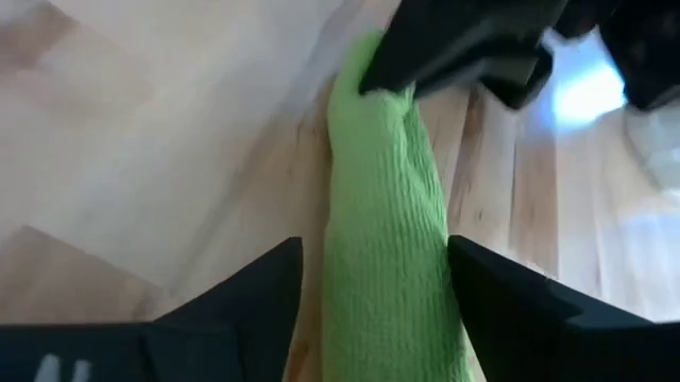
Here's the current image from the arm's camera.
Can you see whether the spot at pixel (644, 323) or the spot at pixel (464, 231) is farther from the camera?

The spot at pixel (464, 231) is deeper.

Along the viewing direction, how far away is the spot at pixel (131, 149)?

Maybe 0.106 meters.

I want to know how far the spot at pixel (638, 131) is from the camera.

Its depth is about 0.336 meters.

If I'm looking through this camera, how far away is the spot at pixel (16, 87)?

Its depth is about 0.098 meters.

